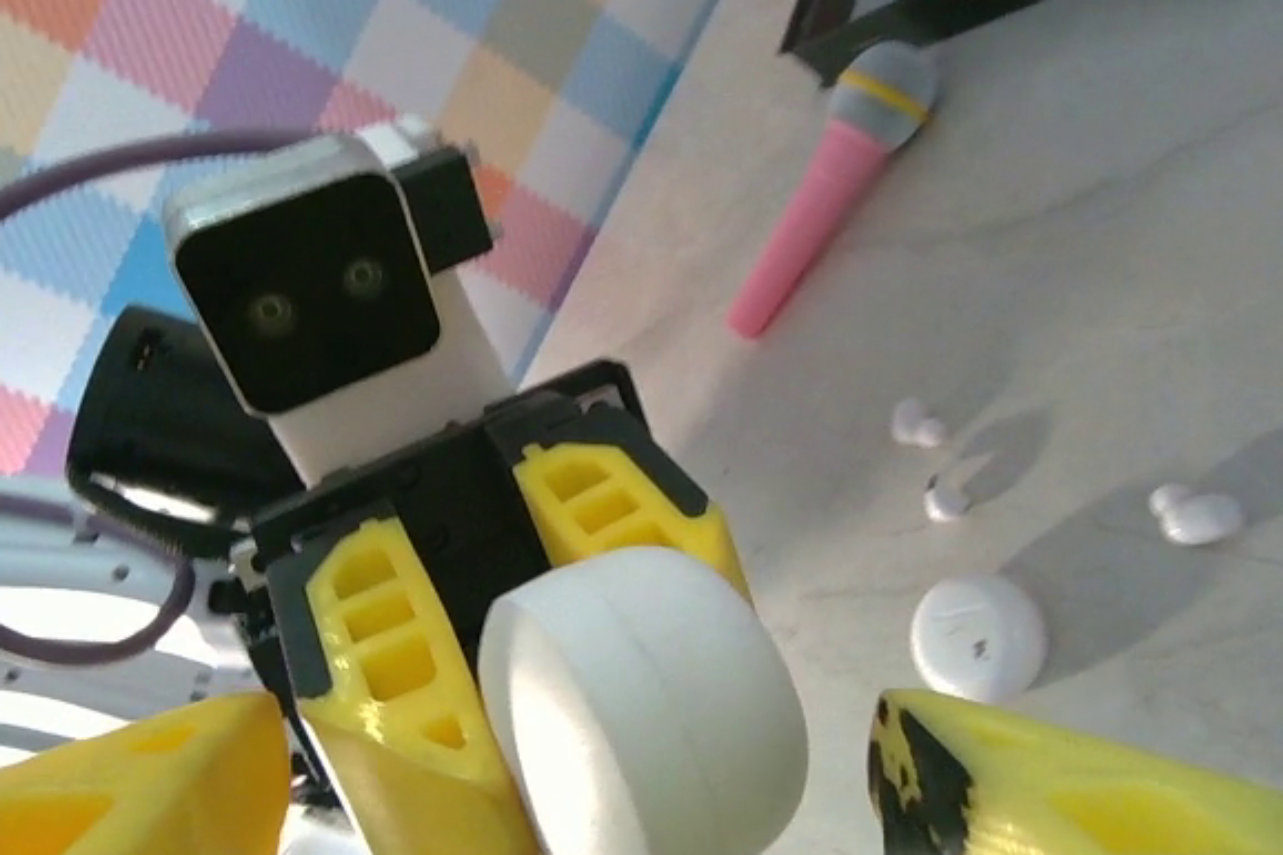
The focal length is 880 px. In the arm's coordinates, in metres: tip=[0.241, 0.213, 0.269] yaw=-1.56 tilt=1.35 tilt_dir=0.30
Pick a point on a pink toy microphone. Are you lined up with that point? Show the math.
Pink toy microphone: at (880, 103)
Spot straight below the gripper: (576, 736)
Gap right in the image ≈ -0.004 m
Gap up in the image ≈ 0.393 m
Image right, in the arm's axes = (cos(yaw), sin(yaw)) = (cos(-1.56), sin(-1.56)) = (0.011, -1.000)
Image up, in the arm's axes = (-sin(yaw), cos(yaw)) = (1.000, 0.011)
Move = gap right × image right + gap up × image up = -0.004 × (0.011, -1.000) + 0.393 × (1.000, 0.011) = (0.393, 0.008) m
Goal = tip + move = (0.241, 0.213) + (0.393, 0.008) = (0.634, 0.221) m
Distance to move = √(0.393² + 0.008²) = 0.393 m
Lined up (within 0.02 m)? 0.393 ≥ 0.02, so no
